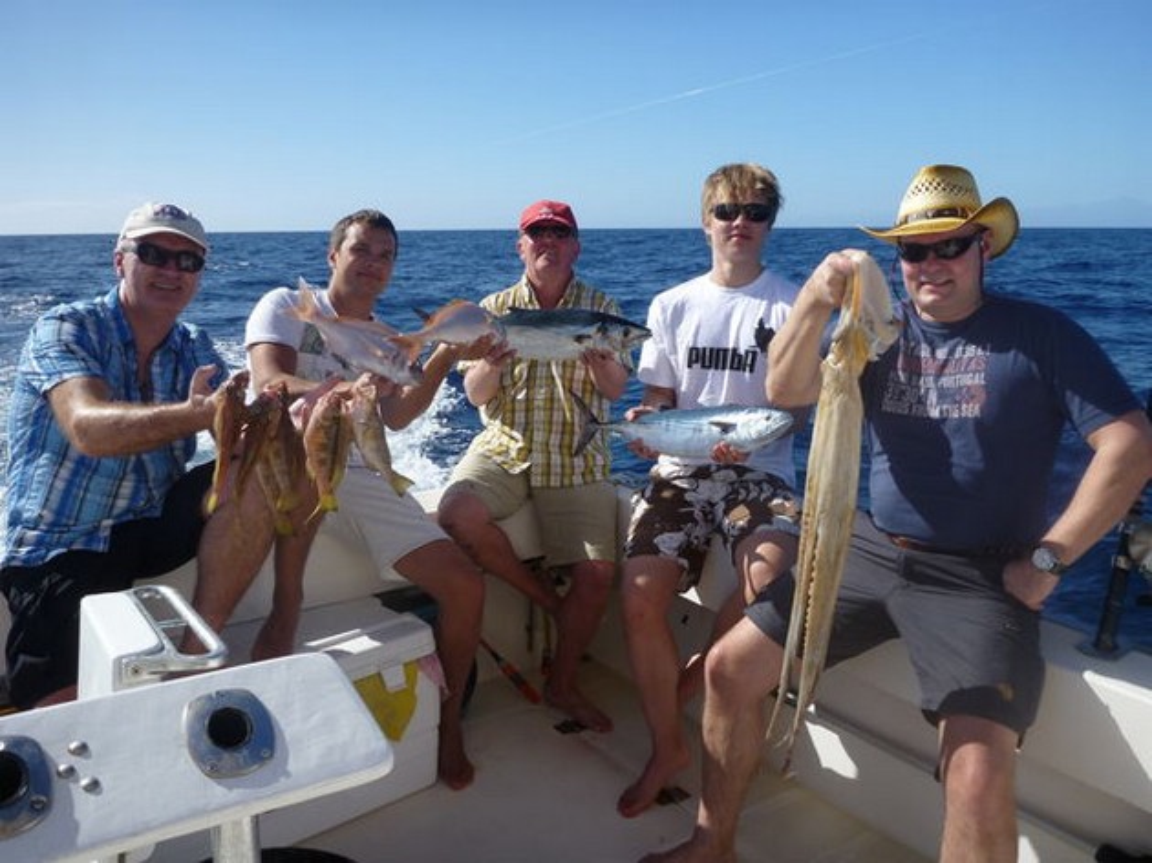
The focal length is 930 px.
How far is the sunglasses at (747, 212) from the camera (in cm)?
230.0
